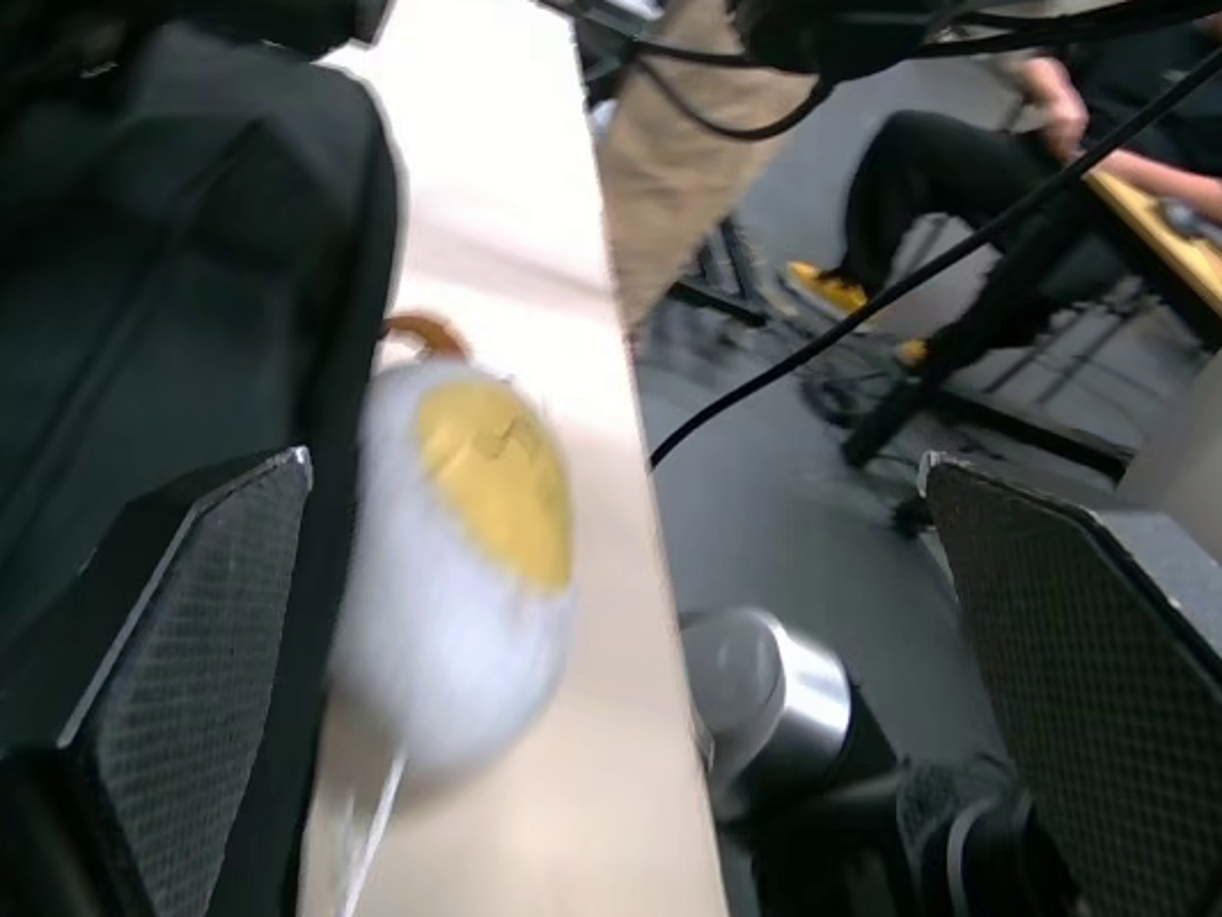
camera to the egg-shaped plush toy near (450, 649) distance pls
About 164 millimeters.
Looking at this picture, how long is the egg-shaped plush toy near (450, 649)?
About 88 millimeters.
